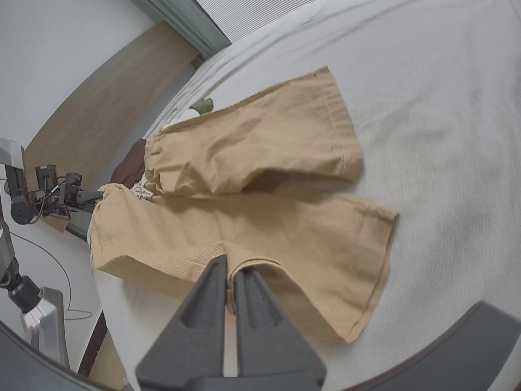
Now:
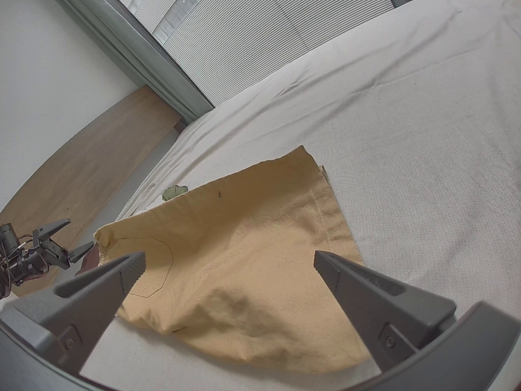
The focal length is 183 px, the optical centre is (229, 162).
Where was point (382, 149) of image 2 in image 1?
[371, 56]
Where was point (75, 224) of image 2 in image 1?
[100, 150]
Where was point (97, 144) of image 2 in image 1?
[119, 76]
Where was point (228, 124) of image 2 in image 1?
[248, 52]
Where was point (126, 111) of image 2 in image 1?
[145, 46]
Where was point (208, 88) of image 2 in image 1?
[224, 24]
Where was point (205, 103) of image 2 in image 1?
[223, 39]
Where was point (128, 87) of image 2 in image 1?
[146, 23]
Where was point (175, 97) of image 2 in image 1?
[194, 33]
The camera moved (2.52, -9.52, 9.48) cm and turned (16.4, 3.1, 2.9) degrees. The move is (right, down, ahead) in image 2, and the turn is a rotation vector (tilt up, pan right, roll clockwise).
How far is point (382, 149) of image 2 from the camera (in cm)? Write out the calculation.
Match in image 1: (371, 56)
Lens distortion: too large to triangulate
Depth by eye ≈ 18.0 cm
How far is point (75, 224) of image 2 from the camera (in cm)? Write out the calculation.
Match in image 1: (100, 150)
Lens distortion: too large to triangulate
Depth by eye ≈ 70.3 cm
